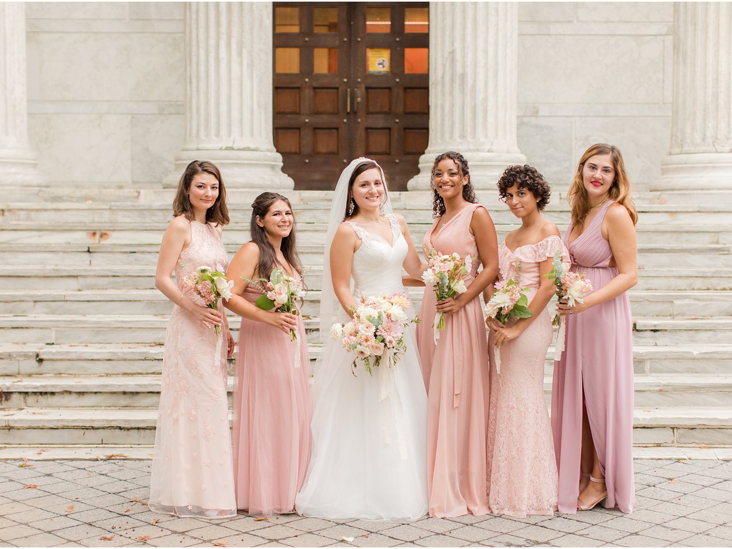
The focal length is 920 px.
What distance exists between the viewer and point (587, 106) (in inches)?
533

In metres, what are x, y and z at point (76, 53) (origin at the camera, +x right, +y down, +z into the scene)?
(-4.29, -3.27, 13.58)

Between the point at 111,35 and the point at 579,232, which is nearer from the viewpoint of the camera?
the point at 579,232

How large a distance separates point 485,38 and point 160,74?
5238 mm

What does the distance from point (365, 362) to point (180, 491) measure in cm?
137

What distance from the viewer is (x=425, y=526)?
5.35m

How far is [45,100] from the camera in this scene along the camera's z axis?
1360cm

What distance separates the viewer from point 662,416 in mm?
7179

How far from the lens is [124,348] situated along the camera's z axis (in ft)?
26.9

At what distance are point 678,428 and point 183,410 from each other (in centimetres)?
390

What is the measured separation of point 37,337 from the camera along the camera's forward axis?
332 inches

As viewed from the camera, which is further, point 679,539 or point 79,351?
point 79,351

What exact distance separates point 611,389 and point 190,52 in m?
7.38

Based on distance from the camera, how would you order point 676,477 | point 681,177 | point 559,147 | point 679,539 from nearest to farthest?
point 679,539
point 676,477
point 681,177
point 559,147

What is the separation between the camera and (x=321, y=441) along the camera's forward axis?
571 centimetres

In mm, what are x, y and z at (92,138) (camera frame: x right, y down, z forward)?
(-4063, -2024, 13629)

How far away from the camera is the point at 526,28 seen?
13488mm

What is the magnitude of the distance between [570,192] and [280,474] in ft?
8.36

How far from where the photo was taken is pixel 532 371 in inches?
222

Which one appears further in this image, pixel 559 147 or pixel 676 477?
pixel 559 147

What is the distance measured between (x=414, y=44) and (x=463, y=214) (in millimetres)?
8484

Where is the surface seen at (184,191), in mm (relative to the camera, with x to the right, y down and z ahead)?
(-1133, -519, 5717)

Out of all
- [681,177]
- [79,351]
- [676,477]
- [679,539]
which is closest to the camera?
[679,539]
